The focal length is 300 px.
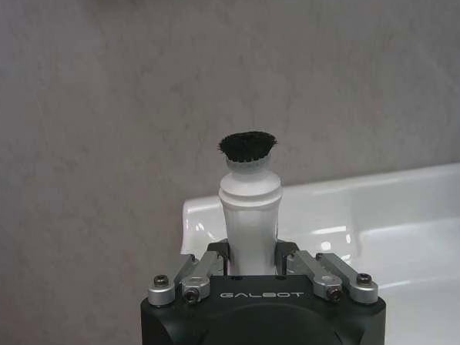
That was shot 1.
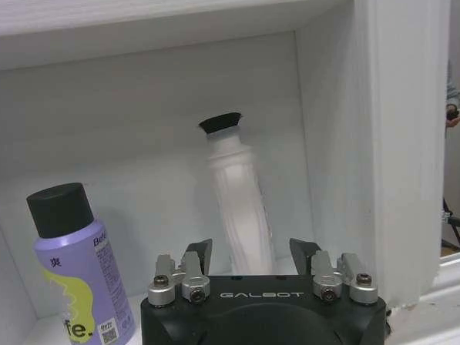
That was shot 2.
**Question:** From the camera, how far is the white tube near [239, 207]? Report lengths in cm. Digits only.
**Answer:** 21.8

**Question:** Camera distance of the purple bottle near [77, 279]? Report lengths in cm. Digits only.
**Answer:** 19.8

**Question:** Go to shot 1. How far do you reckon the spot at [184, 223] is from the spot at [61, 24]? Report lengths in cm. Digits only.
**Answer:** 26.3

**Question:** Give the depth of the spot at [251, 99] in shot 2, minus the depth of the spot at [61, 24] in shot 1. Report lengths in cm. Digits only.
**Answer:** -7.1

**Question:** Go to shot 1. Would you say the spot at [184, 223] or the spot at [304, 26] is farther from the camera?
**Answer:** spot at [184, 223]

